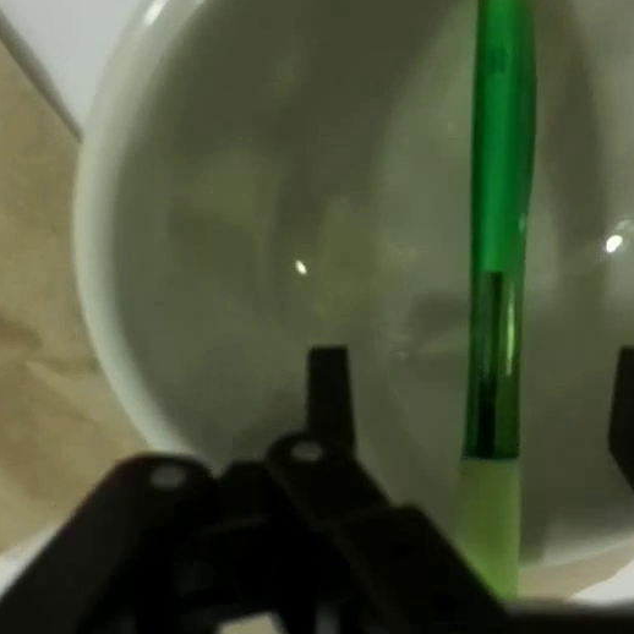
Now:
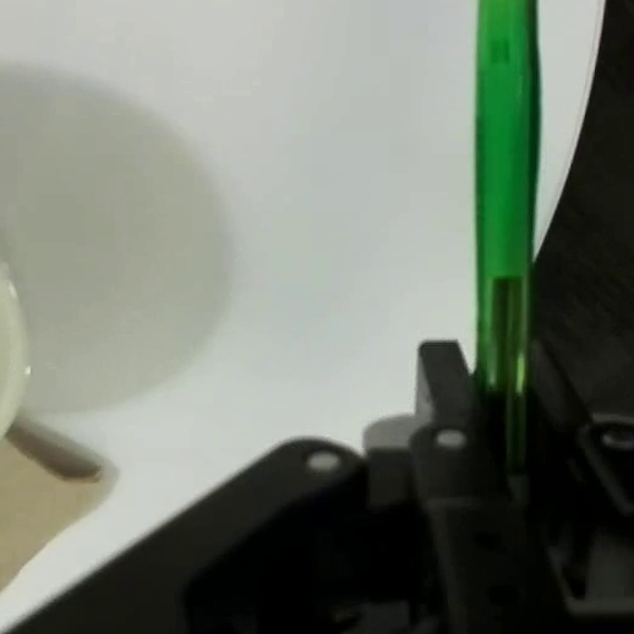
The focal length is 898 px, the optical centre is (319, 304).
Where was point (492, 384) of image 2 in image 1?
on the gripper
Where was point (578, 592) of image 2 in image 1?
on the gripper
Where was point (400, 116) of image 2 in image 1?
out of view
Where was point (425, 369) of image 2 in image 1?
on the gripper
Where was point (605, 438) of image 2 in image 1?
on the gripper
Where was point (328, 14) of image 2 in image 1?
out of view
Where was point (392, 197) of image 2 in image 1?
out of view
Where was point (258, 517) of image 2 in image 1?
on the gripper
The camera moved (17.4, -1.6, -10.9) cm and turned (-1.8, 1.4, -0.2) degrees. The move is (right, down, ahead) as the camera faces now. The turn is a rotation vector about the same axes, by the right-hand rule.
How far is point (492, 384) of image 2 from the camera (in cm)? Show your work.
In image 1: it moves with the camera, so can't triangulate
Depth by eye ≈ 15.2 cm
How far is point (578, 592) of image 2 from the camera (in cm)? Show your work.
In image 1: it moves with the camera, so can't triangulate
Depth by eye ≈ 12.4 cm
